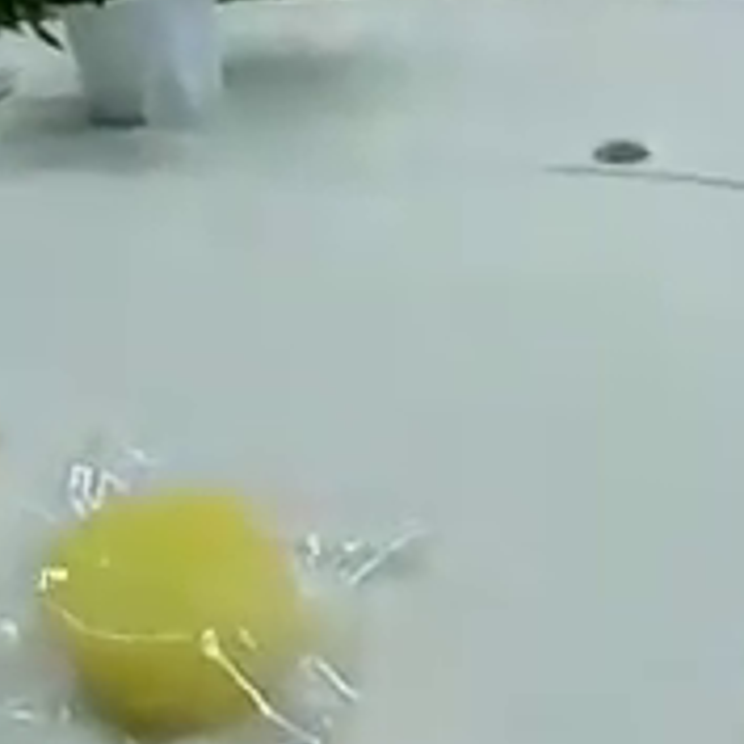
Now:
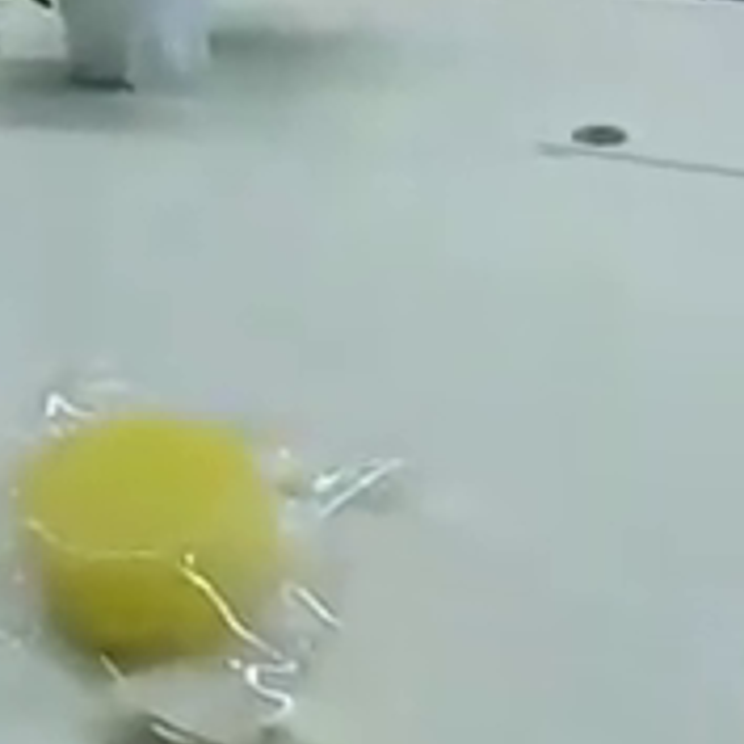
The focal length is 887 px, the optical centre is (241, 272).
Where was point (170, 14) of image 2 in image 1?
[180, 49]
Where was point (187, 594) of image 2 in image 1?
[210, 673]
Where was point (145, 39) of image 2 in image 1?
[158, 75]
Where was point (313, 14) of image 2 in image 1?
[325, 37]
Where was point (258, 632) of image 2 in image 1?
[282, 710]
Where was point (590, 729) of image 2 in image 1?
out of view
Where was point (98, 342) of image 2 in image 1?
[120, 402]
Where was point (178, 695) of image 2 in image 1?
out of view
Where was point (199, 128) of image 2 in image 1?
[215, 165]
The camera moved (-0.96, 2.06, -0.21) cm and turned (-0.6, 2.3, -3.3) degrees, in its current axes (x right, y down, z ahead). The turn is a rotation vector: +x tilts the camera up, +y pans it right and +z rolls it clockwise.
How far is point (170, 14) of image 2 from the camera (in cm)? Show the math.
Match in image 1: (180, 49)
Lens distortion: too large to triangulate
Estimated depth ≈ 79.5 cm
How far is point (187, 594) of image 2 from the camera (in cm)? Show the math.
Match in image 1: (210, 673)
Lens distortion: too large to triangulate
Estimated depth ≈ 23.1 cm
